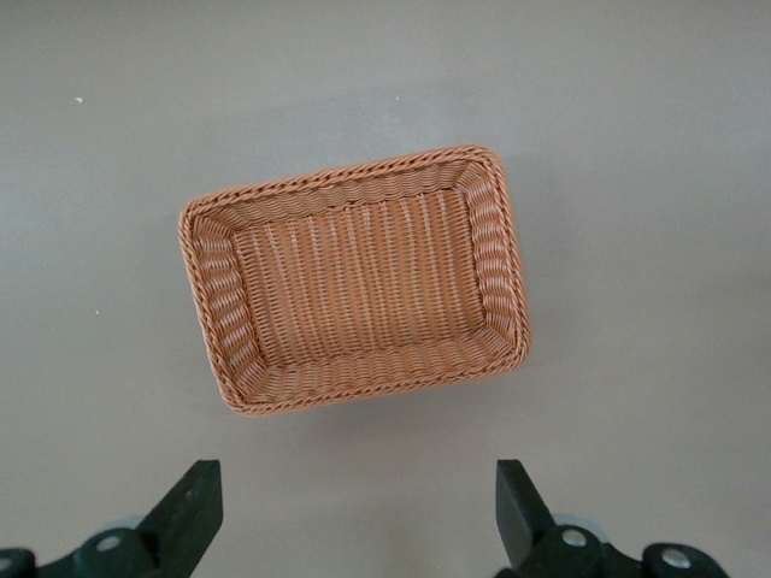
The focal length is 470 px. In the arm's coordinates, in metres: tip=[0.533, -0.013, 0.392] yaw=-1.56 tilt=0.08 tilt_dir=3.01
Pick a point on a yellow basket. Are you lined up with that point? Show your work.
Yellow basket: at (365, 279)
Going straight down, the gripper lands at: (384, 291)
Offset right in the picture: about -0.022 m
Offset up in the picture: about 0.015 m
Picture right, in the arm's axes = (cos(yaw), sin(yaw)) = (cos(-1.56), sin(-1.56)) = (0.011, -1.000)
Picture up, in the arm's axes = (-sin(yaw), cos(yaw)) = (1.000, 0.011)
Move = offset right * picture right + offset up * picture up = -0.022 * (0.011, -1.000) + 0.015 * (1.000, 0.011) = (0.015, 0.022) m
New position = tip + move = (0.533, -0.013) + (0.015, 0.022) = (0.548, 0.009) m
Length of the move = sqrt(0.015^2 + 0.022^2) = 0.027 m
Lined up (within 0.02 m)? 0.027 >= 0.02, so no
